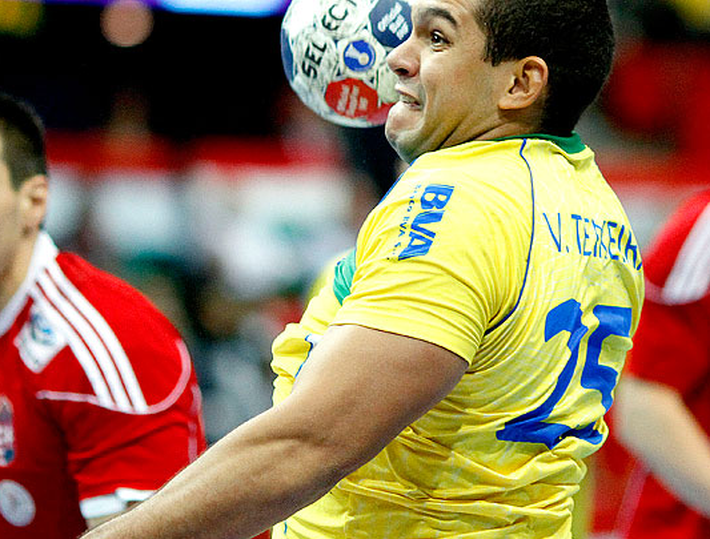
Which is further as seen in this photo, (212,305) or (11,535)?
(212,305)

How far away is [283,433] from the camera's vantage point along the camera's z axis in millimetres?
3600

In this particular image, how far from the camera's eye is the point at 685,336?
746 centimetres

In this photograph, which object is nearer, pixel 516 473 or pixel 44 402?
pixel 516 473

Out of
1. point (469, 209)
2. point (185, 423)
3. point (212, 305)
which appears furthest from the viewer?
point (212, 305)

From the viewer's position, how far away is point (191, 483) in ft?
11.7

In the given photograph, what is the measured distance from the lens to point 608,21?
4434 mm

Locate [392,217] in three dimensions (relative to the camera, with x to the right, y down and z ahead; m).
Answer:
(0.06, -0.08, 3.92)

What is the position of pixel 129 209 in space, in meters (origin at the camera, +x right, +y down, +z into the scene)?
(-1.77, -0.47, 20.06)

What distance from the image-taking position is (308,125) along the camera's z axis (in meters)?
27.3

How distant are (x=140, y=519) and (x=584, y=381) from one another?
1.08 metres

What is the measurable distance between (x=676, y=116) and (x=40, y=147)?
2150 cm

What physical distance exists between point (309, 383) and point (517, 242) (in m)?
0.48

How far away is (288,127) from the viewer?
28.5 m

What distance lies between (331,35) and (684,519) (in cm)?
273

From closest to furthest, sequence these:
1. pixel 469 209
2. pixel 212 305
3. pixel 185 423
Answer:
pixel 469 209, pixel 185 423, pixel 212 305

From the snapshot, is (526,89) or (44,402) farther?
(44,402)

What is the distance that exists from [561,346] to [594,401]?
1.07 feet

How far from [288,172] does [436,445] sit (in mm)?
16782

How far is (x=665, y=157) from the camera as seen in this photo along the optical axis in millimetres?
27924

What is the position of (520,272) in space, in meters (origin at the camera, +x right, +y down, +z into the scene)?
(0.26, 0.00, 3.96)

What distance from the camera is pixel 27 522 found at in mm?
5906

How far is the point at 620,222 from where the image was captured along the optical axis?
455 cm
